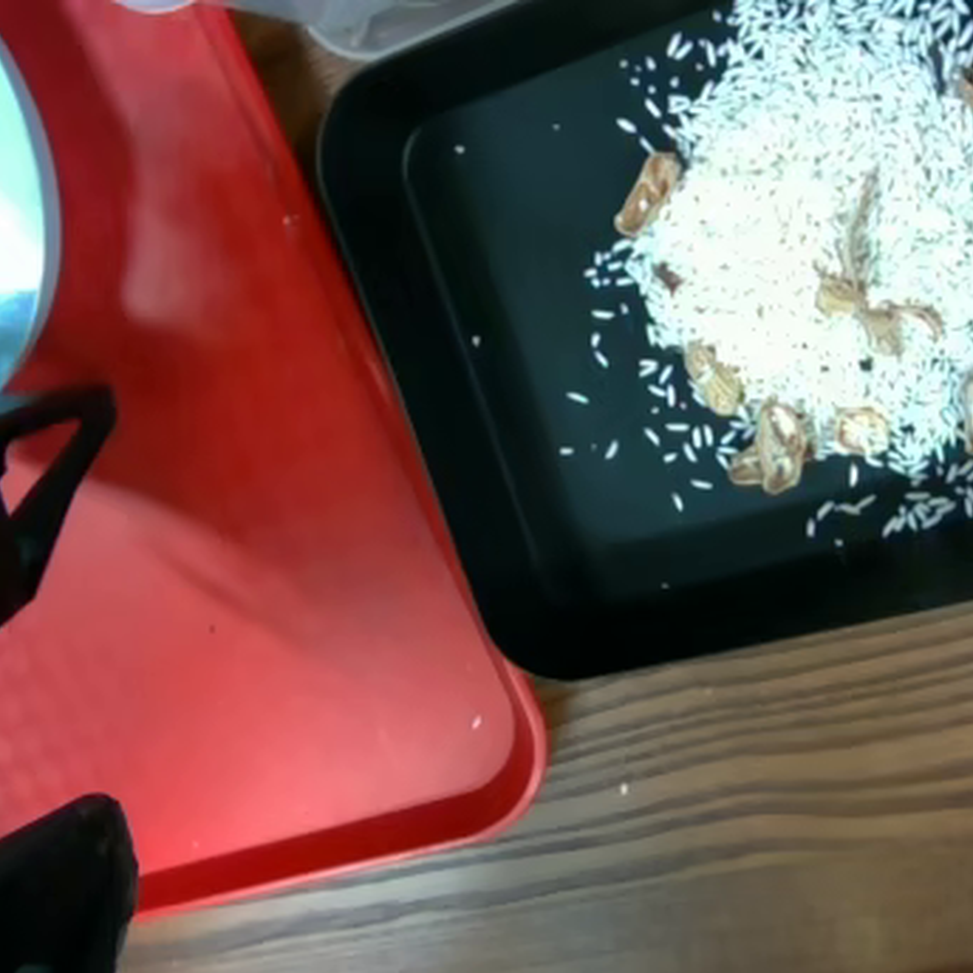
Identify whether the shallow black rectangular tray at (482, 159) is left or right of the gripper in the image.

Confirmed: left.

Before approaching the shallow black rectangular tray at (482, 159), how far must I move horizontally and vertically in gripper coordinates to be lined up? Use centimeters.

Go 2.9cm to the left and 5.2cm up.

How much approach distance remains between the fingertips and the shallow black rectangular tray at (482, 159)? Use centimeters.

Roughly 22.6cm.

